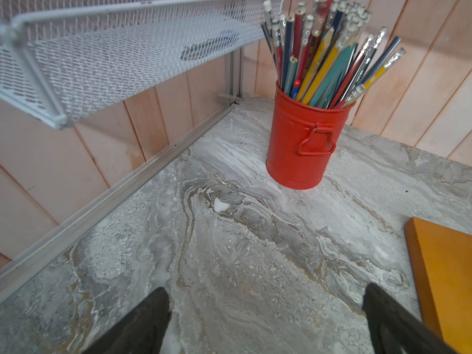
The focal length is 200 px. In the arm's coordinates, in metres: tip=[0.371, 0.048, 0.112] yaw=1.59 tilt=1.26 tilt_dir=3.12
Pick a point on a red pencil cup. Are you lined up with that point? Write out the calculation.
Red pencil cup: at (305, 128)
Spot straight below the gripper: (249, 341)
Error right in the picture ≈ 0.048 m
Error up in the picture ≈ 0.164 m
Picture right, in the arm's axes = (cos(yaw), sin(yaw)) = (cos(1.59), sin(1.59)) = (-0.019, 1.000)
Picture up, in the arm's axes = (-sin(yaw), cos(yaw)) = (-1.000, -0.019)
Move = error right * picture right + error up * picture up = 0.048 * (-0.019, 1.000) + 0.164 * (-1.000, -0.019) = (-0.165, 0.045) m
New position = tip + move = (0.371, 0.048) + (-0.165, 0.045) = (0.206, 0.093) m
Distance to move = sqrt((-0.165)^2 + 0.045^2) = 0.171 m
Lined up (within 0.02 m)? 0.171 >= 0.02, so no
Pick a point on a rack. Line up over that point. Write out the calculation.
Rack: at (77, 54)
Spot straight below the gripper: (249, 341)
Error right in the picture ≈ -0.107 m
Error up in the picture ≈ 0.091 m
Picture right, in the arm's axes = (cos(yaw), sin(yaw)) = (cos(1.59), sin(1.59)) = (-0.019, 1.000)
Picture up, in the arm's axes = (-sin(yaw), cos(yaw)) = (-1.000, -0.019)
Move = error right * picture right + error up * picture up = -0.107 * (-0.019, 1.000) + 0.091 * (-1.000, -0.019) = (-0.089, -0.109) m
New position = tip + move = (0.371, 0.048) + (-0.089, -0.109) = (0.282, -0.061) m
Distance to move = sqrt((-0.089)^2 + (-0.109)^2) = 0.141 m
Lined up before the move (within 0.02 m)? 0.141 >= 0.02, so no
